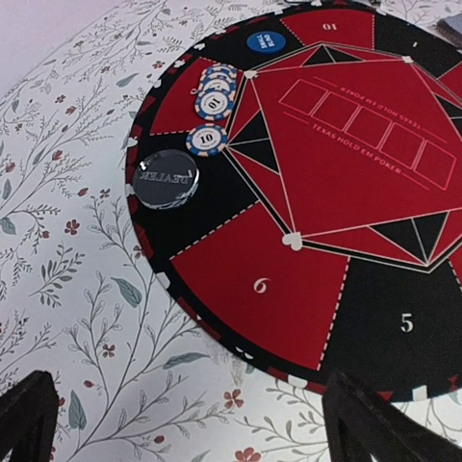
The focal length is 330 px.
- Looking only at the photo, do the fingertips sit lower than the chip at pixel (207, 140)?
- Yes.
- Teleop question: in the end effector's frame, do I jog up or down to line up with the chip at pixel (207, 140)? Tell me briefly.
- Move the gripper up.
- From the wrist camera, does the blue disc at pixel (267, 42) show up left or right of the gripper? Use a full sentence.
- With the gripper as reference, the blue disc at pixel (267, 42) sits to the right.
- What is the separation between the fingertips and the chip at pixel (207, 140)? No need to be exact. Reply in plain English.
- Distance from the fingertips to the chip at pixel (207, 140): 25 cm.
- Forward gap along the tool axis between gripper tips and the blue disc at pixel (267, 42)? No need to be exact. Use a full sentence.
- For the fingertips to be even with the blue disc at pixel (267, 42), the arm must advance 36 cm.
